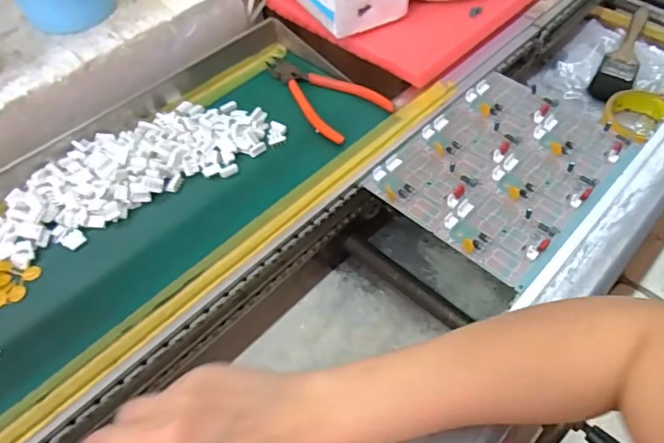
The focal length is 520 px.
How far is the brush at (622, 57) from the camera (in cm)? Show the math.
Edge pixels: (646, 7), (595, 100)
Real size across the line of sight ≈ 14.4 cm
Size in pixels = √((646 - 595)² + (100 - 7)²) = 106 px
Depth = focal length × real size / size in pixels = 520 × 14.4 / 106 = 70.6 cm
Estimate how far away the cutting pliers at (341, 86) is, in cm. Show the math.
Edge pixels: (268, 66), (395, 110)
Real size across the line of sight ≈ 13.6 cm
Size in pixels = √((395 - 268)² + (110 - 66)²) = 134 px
Depth = focal length × real size / size in pixels = 520 × 13.6 / 134 = 52.8 cm
